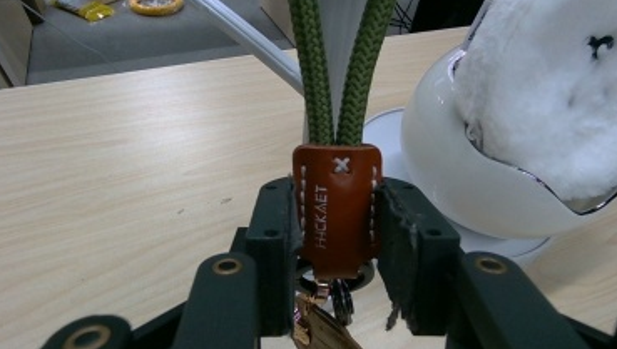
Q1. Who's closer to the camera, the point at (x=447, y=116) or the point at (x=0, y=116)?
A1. The point at (x=447, y=116)

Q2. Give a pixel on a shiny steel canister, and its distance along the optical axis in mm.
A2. Shiny steel canister not found

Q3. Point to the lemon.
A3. No lemon in this image

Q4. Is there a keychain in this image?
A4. Yep

